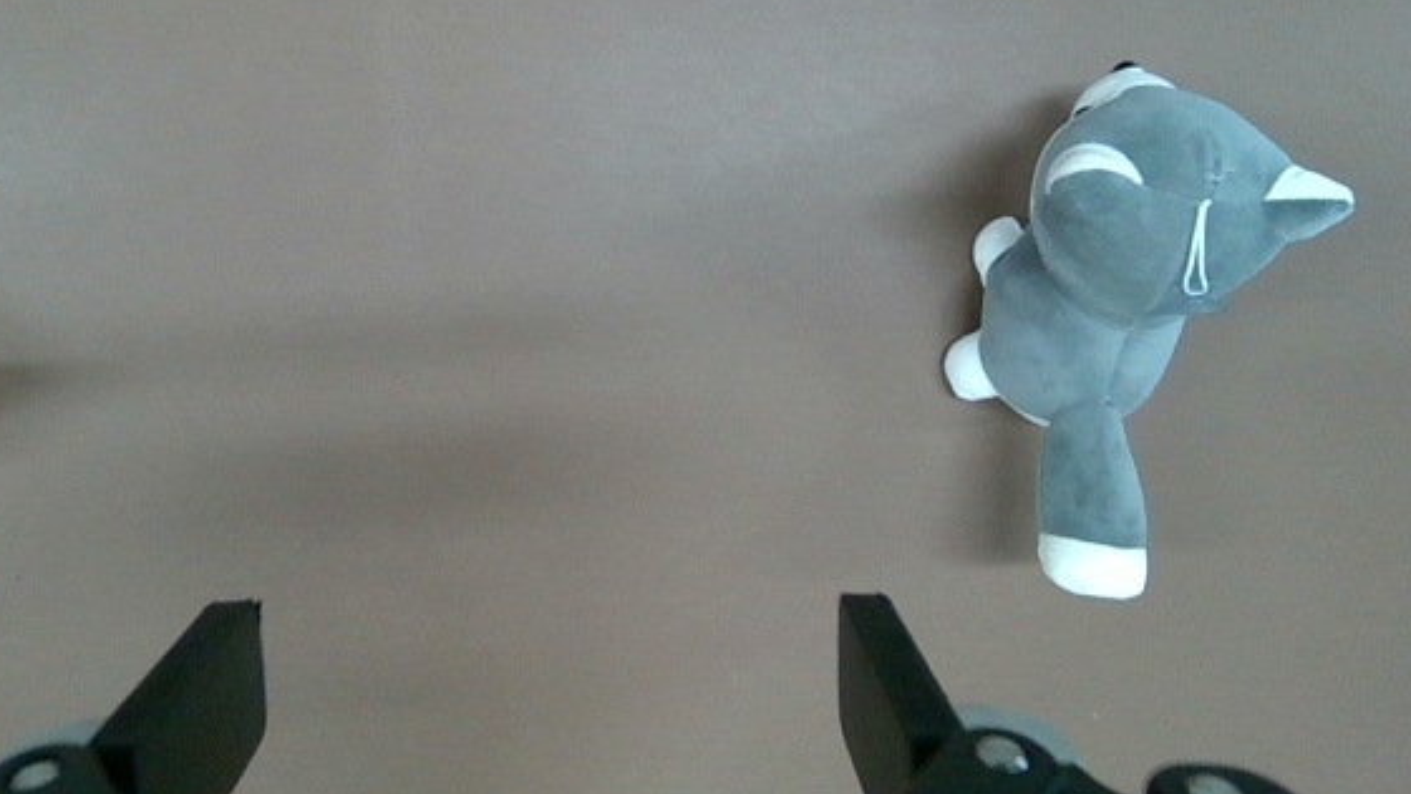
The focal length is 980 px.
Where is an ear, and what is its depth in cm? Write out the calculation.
Pixel: (1306, 200)
Opposite edges: (1279, 177), (1327, 225)
Apparent size = sqrt((1327 - 1279)^2 + (225 - 177)^2) = 68 px
True size: about 3.1 cm
Distance = focal length * true size / apparent size = 980 * 3.1 / 68 = 44.7 cm
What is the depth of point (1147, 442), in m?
0.606
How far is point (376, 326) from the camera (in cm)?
59.9
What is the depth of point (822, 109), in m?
0.591
